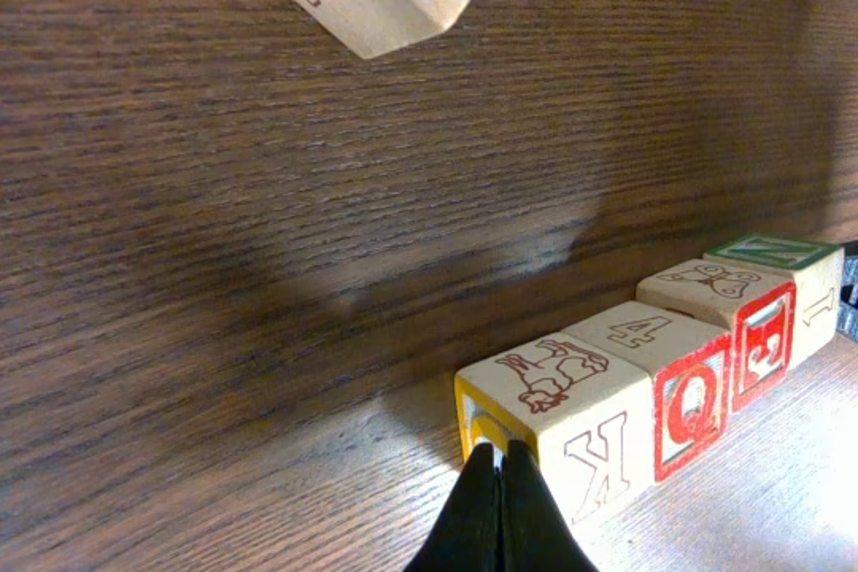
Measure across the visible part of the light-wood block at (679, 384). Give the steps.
Actual size ≈ 4.0 cm
Edges: (629, 303), (714, 441)
Apparent size = √((714 − 629)² + (441 − 303)²) = 162 px
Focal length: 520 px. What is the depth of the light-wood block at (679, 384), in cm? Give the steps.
Depth = focal length × actual size / apparent size = 520 × 4.0 / 162 = 12.8 cm
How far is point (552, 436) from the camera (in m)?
0.09
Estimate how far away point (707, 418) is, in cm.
12.2
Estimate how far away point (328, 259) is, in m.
0.09
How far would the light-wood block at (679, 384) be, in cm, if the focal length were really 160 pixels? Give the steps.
Depth = focal length × actual size / apparent size = 160 × 4.0 / 162 = 4.0 cm
